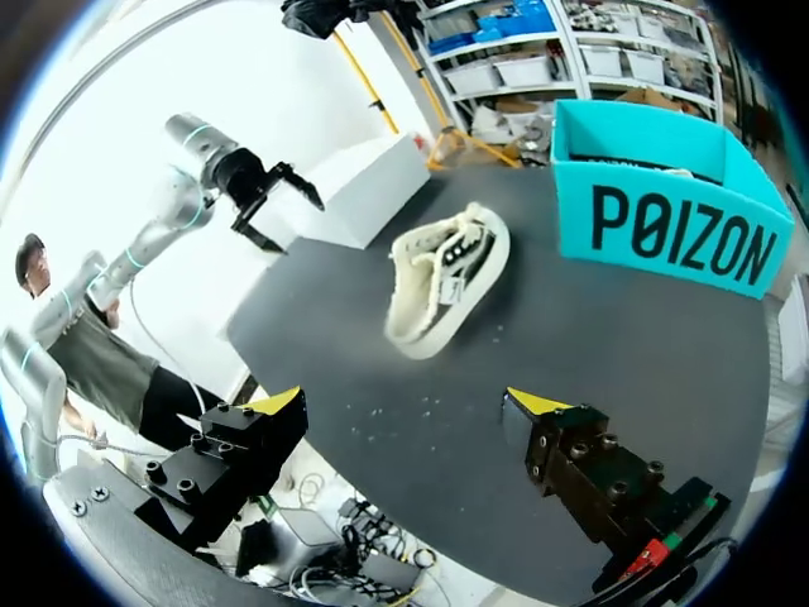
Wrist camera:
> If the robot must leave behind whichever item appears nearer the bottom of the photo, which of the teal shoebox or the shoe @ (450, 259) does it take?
The teal shoebox.
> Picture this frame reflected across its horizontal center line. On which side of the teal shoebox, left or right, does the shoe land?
Left.
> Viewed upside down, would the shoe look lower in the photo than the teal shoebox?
No.
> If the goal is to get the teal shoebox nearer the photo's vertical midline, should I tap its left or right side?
Right.
